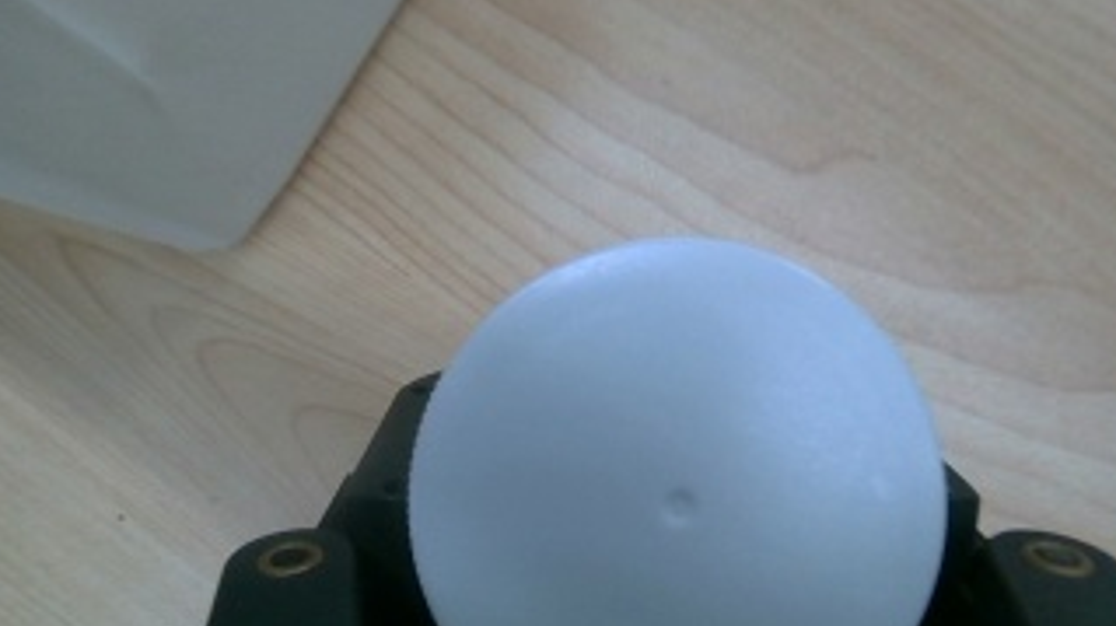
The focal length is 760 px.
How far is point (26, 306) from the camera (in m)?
0.191
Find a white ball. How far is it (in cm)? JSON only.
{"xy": [676, 501], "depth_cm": 6.6}
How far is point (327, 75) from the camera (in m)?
0.170
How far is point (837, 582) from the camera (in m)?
0.066
